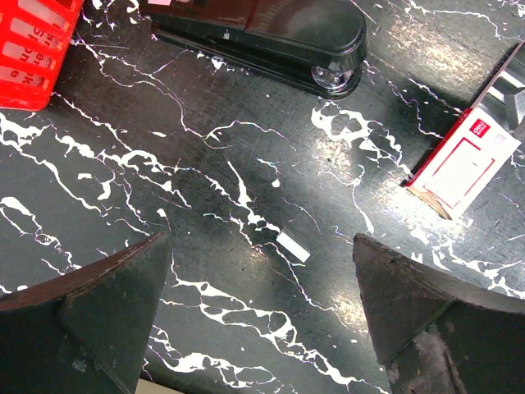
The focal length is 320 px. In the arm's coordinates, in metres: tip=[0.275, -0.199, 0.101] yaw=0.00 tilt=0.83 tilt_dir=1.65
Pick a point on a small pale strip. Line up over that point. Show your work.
Small pale strip: at (293, 246)
Spot straight below the gripper: (271, 221)
Gap right in the picture ≈ 0.017 m
Gap up in the picture ≈ -0.016 m
Picture right, in the arm's axes = (cos(yaw), sin(yaw)) = (cos(0.00), sin(0.00)) = (1.000, 0.000)
Picture up, in the arm's axes = (-sin(yaw), cos(yaw)) = (0.000, 1.000)
Move = gap right · picture right + gap up · picture up = 0.017 · (1.000, 0.000) + (-0.016) · (0.000, 1.000) = (0.017, -0.016) m
New position = tip + move = (0.275, -0.199) + (0.017, -0.016) = (0.292, -0.215) m
Distance to move = √(0.017² + (-0.016)²) = 0.023 m
Lined up before the move (within 0.02 m)? 0.023 ≥ 0.02, so no
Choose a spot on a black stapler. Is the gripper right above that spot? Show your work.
Black stapler: at (271, 37)
Spot straight below the gripper: (271, 221)
Gap right in the picture ≈ 0.003 m
Gap up in the picture ≈ 0.107 m
Picture right, in the arm's axes = (cos(yaw), sin(yaw)) = (cos(0.00), sin(0.00)) = (1.000, 0.000)
Picture up, in the arm's axes = (-sin(yaw), cos(yaw)) = (0.000, 1.000)
Move = gap right · picture right + gap up · picture up = 0.003 · (1.000, 0.000) + 0.107 · (0.000, 1.000) = (0.003, 0.107) m
New position = tip + move = (0.275, -0.199) + (0.003, 0.107) = (0.278, -0.092) m
Distance to move = √(0.003² + 0.107²) = 0.107 m
Lined up (within 0.02 m)? 0.107 ≥ 0.02, so no
